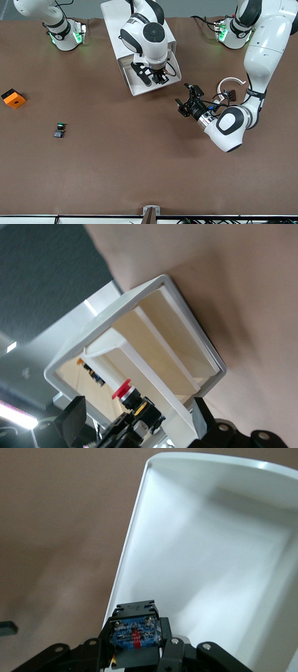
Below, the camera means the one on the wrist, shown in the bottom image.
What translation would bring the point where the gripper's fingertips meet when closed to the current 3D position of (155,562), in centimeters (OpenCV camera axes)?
(1.7, -5.8, 2.1)

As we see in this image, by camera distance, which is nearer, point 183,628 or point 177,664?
point 177,664

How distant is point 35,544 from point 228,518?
30.4cm

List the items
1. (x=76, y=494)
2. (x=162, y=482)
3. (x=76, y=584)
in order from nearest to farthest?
(x=162, y=482), (x=76, y=494), (x=76, y=584)

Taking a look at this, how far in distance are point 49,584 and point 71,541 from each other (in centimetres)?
9.0

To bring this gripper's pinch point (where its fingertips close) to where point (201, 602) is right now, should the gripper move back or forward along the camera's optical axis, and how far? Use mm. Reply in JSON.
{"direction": "forward", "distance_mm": 29}

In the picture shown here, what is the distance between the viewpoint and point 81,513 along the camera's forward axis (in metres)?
0.301

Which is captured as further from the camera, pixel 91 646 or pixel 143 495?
pixel 143 495

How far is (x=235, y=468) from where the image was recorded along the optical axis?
122 millimetres

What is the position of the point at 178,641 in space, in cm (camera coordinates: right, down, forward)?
(1.8, 5.2, 11.5)

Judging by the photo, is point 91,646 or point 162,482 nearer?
point 91,646

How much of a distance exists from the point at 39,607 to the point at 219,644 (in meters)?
0.311

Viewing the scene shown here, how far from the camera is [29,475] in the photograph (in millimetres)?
286

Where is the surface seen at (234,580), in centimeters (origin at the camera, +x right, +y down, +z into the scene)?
(8.8, 2.0, 18.7)

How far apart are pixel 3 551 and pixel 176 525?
30.8 centimetres

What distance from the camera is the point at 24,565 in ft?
1.029

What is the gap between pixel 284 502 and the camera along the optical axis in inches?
5.96

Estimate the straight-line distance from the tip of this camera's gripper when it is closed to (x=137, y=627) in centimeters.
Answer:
3.6

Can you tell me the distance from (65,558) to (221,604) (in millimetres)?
260

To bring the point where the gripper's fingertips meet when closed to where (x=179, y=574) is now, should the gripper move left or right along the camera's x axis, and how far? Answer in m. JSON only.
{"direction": "right", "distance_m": 0.041}

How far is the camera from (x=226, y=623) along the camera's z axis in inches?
7.70

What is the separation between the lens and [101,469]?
0.290m

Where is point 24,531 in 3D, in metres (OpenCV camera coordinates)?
(-0.213, -0.050, 0.302)

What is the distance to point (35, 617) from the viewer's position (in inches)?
13.17

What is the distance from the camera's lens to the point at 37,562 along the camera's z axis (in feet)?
1.029

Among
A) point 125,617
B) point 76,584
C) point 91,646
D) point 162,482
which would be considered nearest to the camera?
point 91,646

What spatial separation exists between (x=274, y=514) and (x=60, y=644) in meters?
0.206
